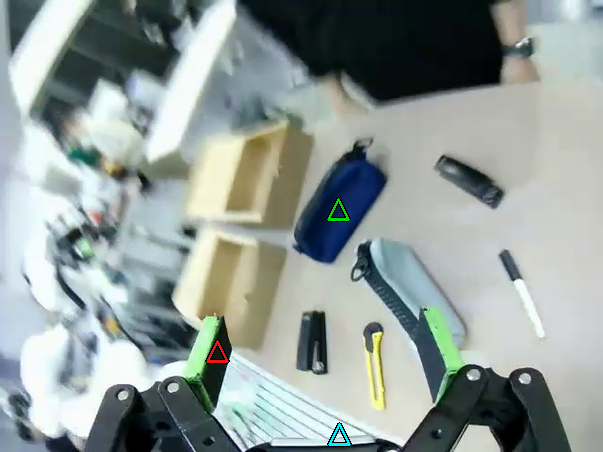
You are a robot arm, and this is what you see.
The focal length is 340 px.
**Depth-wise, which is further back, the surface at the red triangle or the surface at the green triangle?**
the surface at the green triangle

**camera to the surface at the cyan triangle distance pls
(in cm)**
68.7 centimetres

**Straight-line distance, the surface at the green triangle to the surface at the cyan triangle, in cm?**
50.8 centimetres

